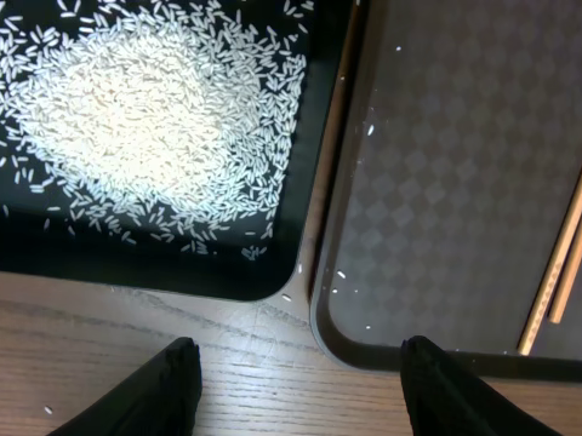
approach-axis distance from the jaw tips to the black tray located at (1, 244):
11.2 cm
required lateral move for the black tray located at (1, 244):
left
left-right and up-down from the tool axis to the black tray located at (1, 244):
left: 15.9 cm / down: 3.3 cm
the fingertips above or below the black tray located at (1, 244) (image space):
below
